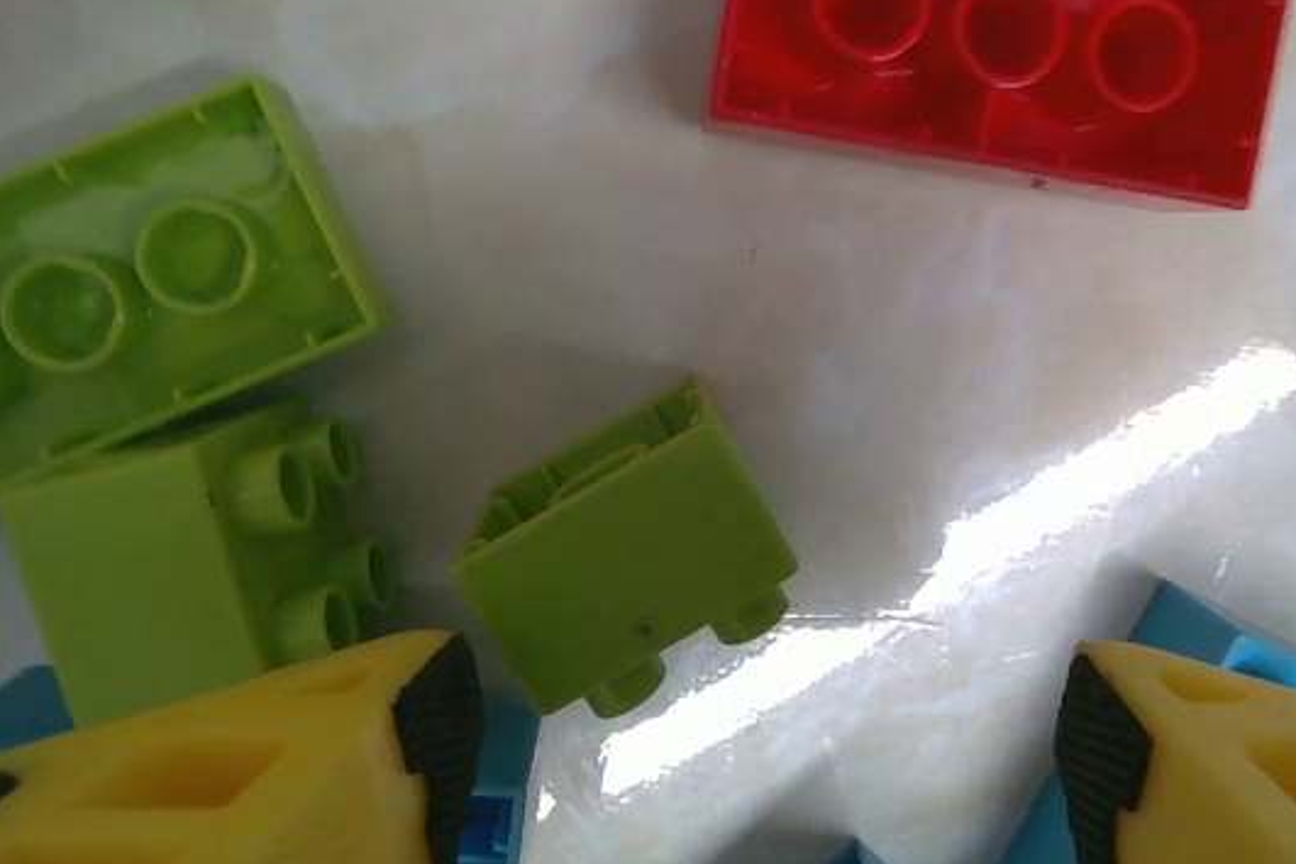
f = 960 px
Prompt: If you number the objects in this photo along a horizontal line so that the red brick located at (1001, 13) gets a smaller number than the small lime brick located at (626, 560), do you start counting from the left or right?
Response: right

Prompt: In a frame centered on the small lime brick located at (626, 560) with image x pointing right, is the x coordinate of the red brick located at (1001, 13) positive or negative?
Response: positive

